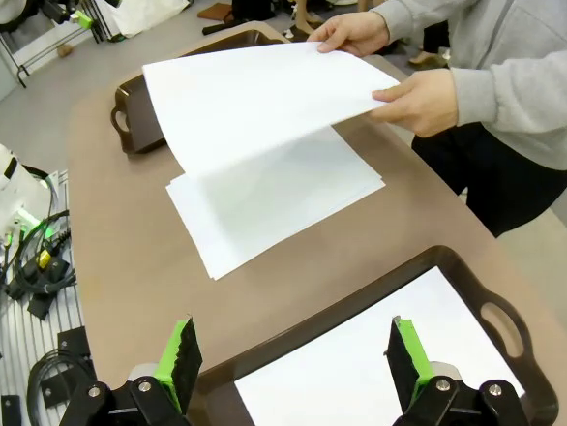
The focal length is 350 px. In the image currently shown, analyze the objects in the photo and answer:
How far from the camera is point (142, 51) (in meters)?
2.842

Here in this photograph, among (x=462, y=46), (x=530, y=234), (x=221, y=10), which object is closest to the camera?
(x=462, y=46)

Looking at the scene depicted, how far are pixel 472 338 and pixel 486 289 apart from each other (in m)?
0.064

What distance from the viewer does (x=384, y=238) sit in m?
0.470

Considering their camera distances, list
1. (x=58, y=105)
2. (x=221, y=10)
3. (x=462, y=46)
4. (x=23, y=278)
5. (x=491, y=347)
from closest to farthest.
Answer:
(x=491, y=347), (x=462, y=46), (x=23, y=278), (x=58, y=105), (x=221, y=10)

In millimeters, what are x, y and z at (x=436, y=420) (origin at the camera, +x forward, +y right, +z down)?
(73, 40, 54)

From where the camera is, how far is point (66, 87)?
109.98 inches

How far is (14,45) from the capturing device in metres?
2.885

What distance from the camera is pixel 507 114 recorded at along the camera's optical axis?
0.357 meters

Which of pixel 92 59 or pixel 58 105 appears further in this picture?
pixel 92 59

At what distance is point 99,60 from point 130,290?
11.220 feet

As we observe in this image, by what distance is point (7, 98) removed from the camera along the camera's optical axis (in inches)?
123.44

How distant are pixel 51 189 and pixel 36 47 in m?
3.784

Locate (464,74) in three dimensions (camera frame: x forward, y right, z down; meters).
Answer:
(0.363, 0.221, -0.173)

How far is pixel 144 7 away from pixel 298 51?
11.587ft

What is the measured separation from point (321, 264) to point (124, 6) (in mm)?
3722

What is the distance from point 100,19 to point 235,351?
13.194 feet

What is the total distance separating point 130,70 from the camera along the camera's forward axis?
8.740ft

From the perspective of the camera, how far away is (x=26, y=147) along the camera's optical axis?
7.749ft

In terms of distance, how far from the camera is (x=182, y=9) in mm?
3299

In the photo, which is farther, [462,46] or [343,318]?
[462,46]

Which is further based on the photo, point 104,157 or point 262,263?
point 104,157

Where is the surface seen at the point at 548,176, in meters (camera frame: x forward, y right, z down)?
(0.514, 0.494, -0.073)
